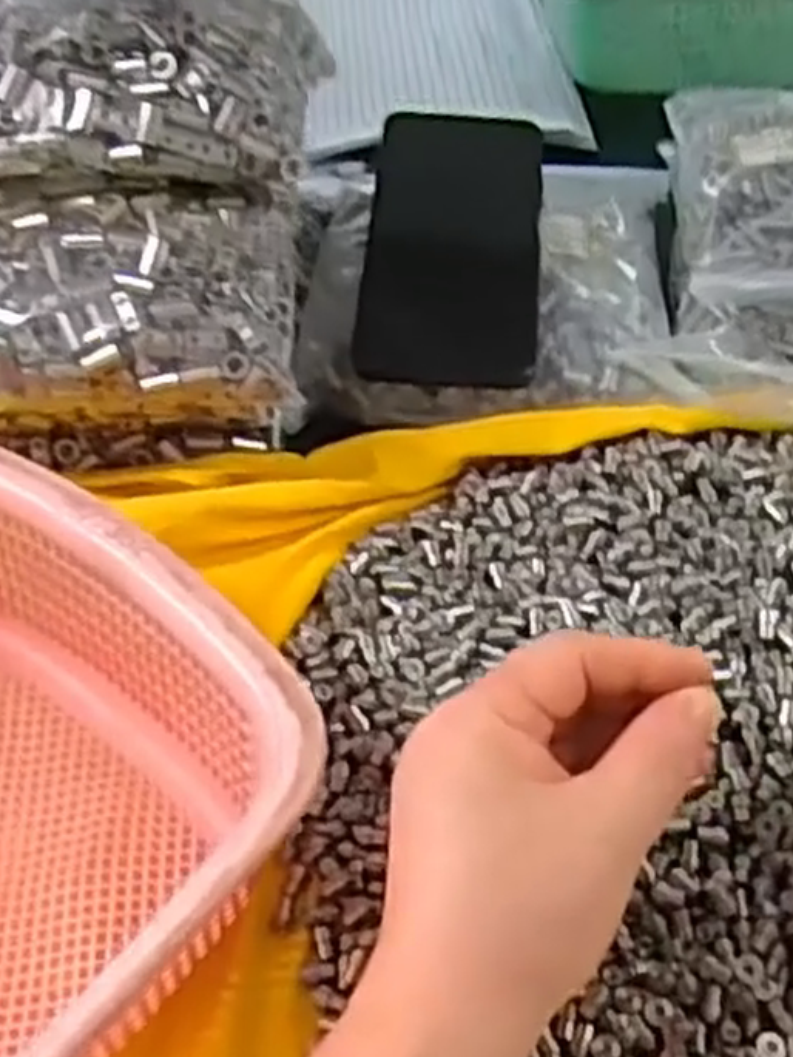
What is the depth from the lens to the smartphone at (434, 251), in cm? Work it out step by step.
Opposite edges: (446, 114), (446, 387)
True span across the view ≈ 12.3 cm
Span in the image = 387 - 114 = 273 px
Focal length ≈ 1180 px
Depth = focal length · true span / span in the image = 1180 · 12.3 / 273 = 53.2 cm
